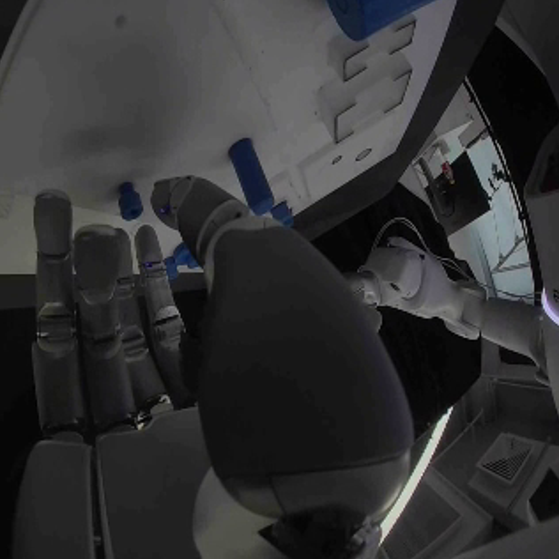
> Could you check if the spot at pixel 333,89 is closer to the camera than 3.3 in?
nope
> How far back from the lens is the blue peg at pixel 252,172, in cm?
~13 cm
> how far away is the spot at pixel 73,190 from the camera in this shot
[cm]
~8 cm
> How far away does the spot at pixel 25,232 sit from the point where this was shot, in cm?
~8 cm
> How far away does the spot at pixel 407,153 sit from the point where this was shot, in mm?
~408 mm
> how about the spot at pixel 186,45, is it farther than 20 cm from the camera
nope
